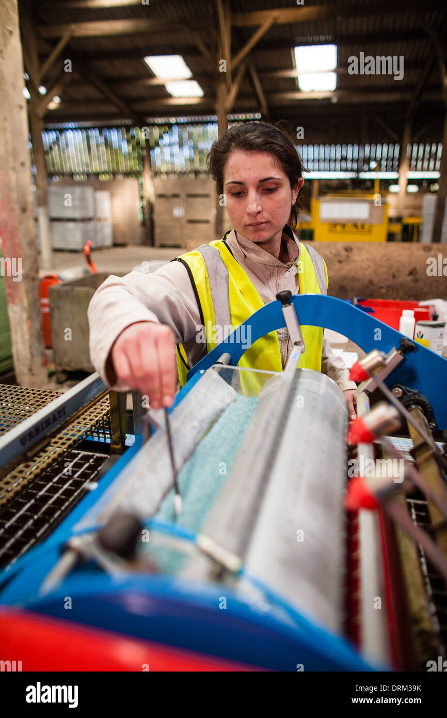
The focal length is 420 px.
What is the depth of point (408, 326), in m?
2.316
